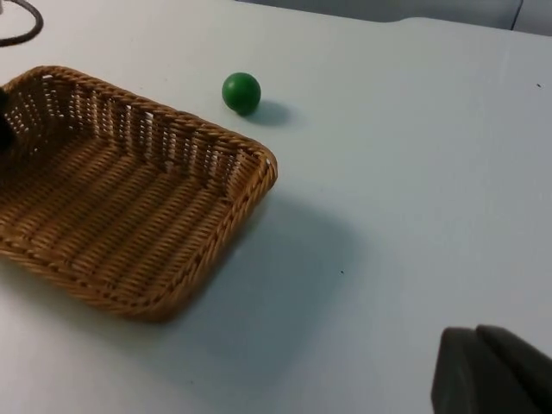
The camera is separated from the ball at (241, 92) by 57 cm.
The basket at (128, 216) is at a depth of 49 cm.
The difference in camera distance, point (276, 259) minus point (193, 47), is -22 cm.
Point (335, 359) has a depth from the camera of 41 cm.
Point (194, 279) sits 40 cm from the camera.
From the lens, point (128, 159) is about 54 cm away.
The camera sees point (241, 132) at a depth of 58 cm.
